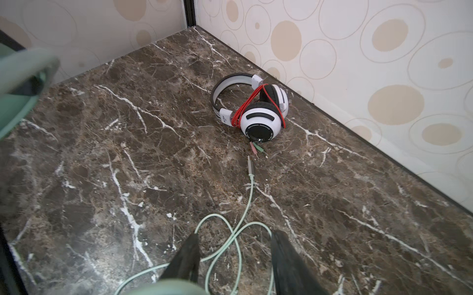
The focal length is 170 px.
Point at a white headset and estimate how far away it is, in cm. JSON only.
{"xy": [260, 120], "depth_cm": 36.4}
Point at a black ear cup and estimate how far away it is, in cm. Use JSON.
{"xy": [270, 88], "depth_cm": 40.0}
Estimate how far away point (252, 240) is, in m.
0.327
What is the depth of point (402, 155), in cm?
46.2
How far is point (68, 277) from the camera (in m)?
0.276
